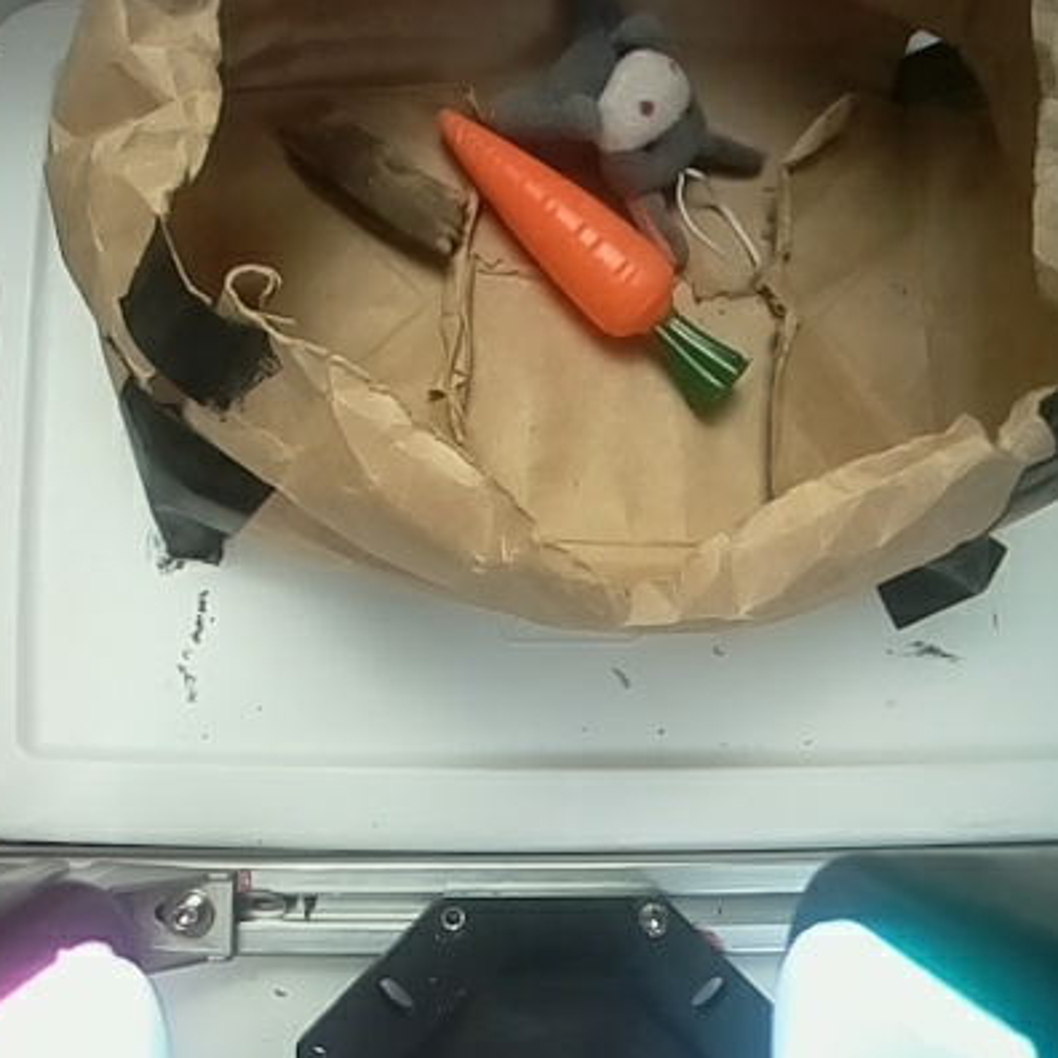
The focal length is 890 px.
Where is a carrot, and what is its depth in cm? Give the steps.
Position in the image: (562, 231)
Edge pixels: (449, 110), (729, 389)
Span in the image = sqrt((729 - 449)^2 + (389 - 110)^2) = 395 px
Actual span ≈ 12.7 cm
Depth = focal length * actual span / span in the image = 890 * 12.7 / 395 = 28.6 cm
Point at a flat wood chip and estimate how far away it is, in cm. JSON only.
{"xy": [372, 183], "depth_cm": 27.1}
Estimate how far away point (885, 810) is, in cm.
27.3
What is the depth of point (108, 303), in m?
0.173
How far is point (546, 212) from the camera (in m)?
0.270
